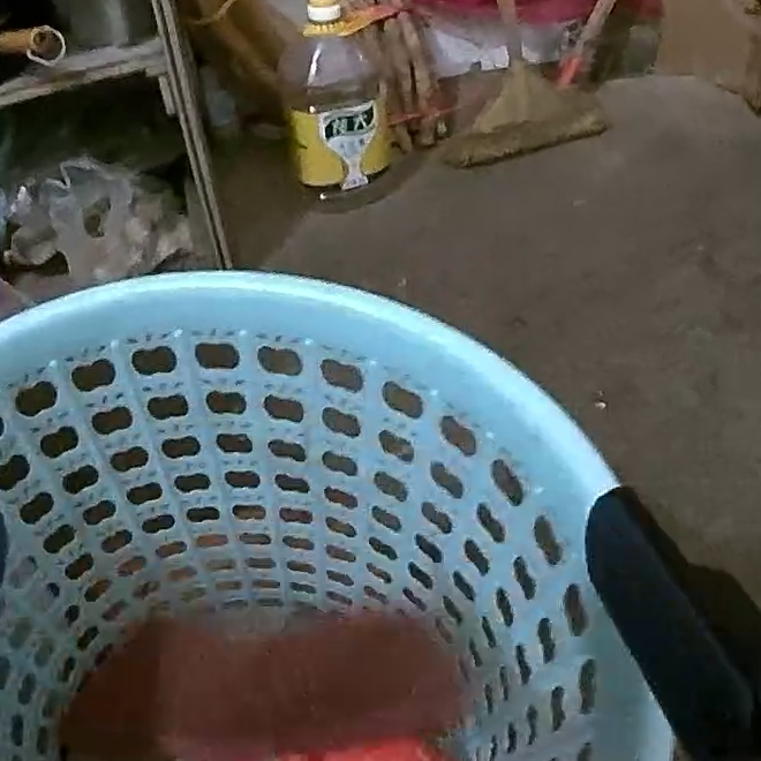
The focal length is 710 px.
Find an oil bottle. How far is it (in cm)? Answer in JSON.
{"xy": [331, 83], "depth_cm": 102.9}
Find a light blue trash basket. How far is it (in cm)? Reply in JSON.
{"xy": [176, 443], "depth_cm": 28.4}
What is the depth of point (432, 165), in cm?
119.1
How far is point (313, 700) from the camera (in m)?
0.273
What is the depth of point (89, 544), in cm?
29.1
